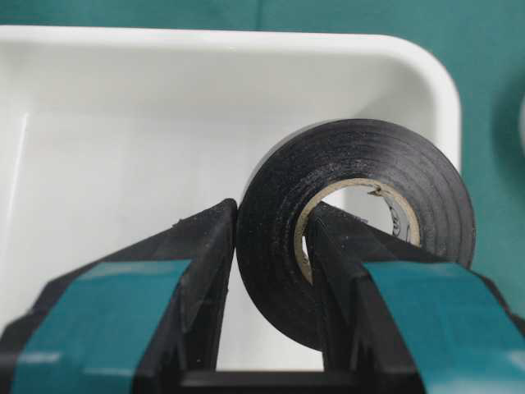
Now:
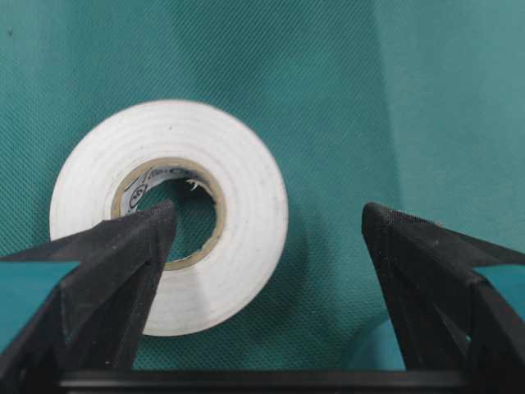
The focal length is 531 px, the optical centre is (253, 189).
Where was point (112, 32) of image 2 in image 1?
out of view
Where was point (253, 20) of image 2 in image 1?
out of view
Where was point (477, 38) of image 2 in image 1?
out of view
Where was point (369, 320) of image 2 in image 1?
out of view
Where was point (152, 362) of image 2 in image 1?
out of view
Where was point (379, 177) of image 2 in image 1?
out of view
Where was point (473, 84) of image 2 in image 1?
out of view
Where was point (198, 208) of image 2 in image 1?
out of view
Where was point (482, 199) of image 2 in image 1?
out of view
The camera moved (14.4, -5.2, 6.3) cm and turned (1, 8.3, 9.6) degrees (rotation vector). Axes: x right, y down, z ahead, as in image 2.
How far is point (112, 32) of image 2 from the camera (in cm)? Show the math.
Match in image 1: out of view, so can't triangulate
Estimated depth ~ 20.4 cm
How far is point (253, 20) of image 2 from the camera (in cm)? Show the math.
Match in image 1: out of view, so can't triangulate
Estimated depth ~ 20.5 cm
